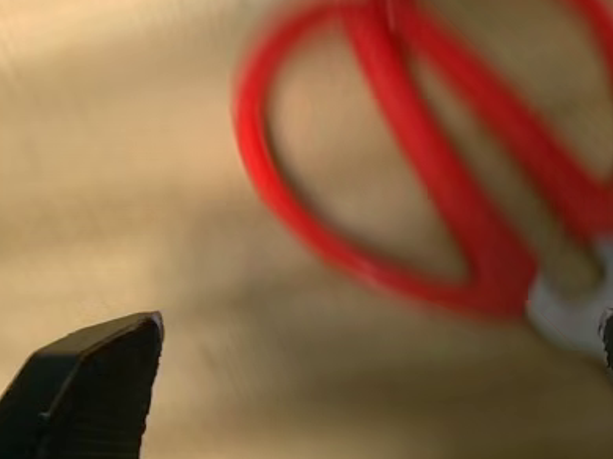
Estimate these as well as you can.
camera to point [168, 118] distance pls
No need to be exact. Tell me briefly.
Around 147 mm.
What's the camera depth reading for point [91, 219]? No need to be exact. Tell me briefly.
That's 139 mm.
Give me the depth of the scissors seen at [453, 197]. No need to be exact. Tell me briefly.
Roughly 130 mm.
